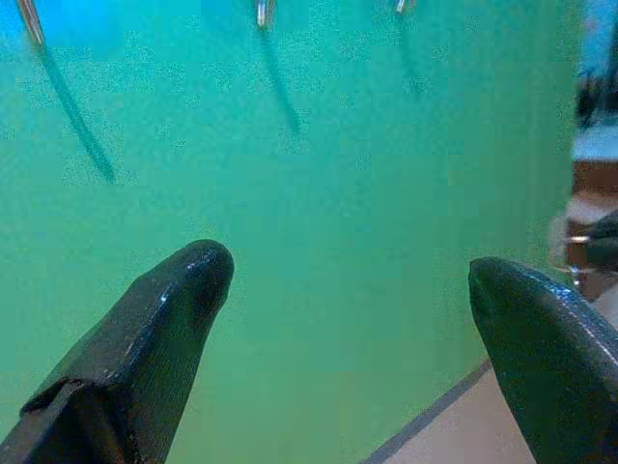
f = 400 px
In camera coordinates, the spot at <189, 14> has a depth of 16.8 cm.
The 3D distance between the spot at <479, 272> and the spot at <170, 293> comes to 7.2 cm.
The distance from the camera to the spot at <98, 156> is 15.8 cm.
